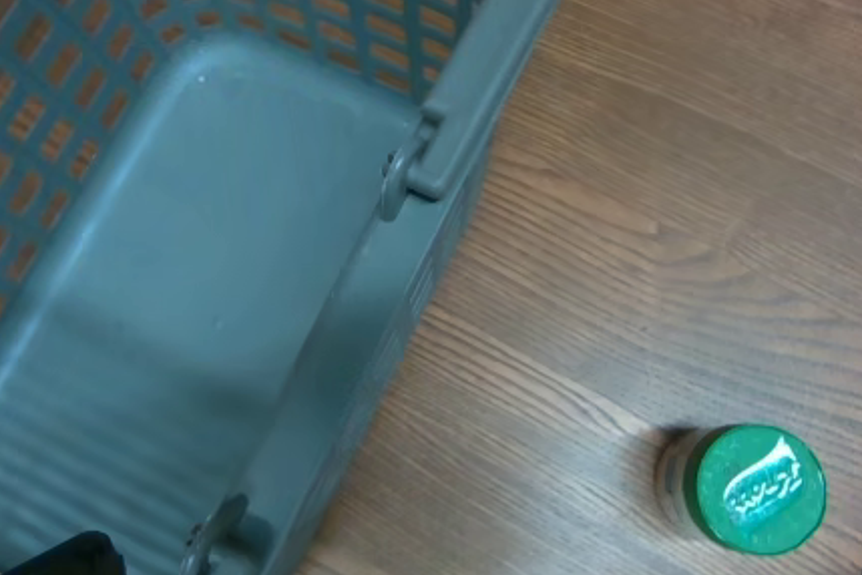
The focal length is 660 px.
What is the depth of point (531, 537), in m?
0.405
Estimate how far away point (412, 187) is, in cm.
15.4
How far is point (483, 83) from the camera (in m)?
0.156
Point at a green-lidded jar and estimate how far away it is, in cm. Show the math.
Location: (738, 471)
Endpoints: (742, 425), (742, 551)
Size in the image = 551 - 425 = 126 px
Actual size ≈ 6.2 cm
Distance = focal length * actual size / size in the image = 660 * 6.2 / 126 = 32.5 cm
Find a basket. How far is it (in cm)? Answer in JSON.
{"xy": [157, 163], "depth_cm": 44.2}
